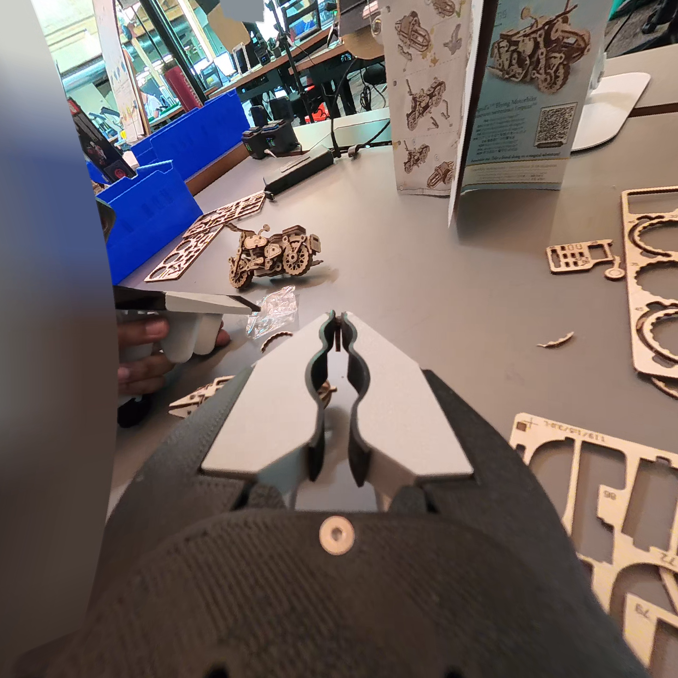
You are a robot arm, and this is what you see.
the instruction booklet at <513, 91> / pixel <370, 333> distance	10.8 in
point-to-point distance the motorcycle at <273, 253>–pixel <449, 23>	9.4 in
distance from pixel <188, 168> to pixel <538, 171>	32.0 in
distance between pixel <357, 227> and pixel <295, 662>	13.7 in
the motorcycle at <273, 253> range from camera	11.9 in
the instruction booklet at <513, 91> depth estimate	9.4 in
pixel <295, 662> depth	1.5 in
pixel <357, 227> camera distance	13.3 in
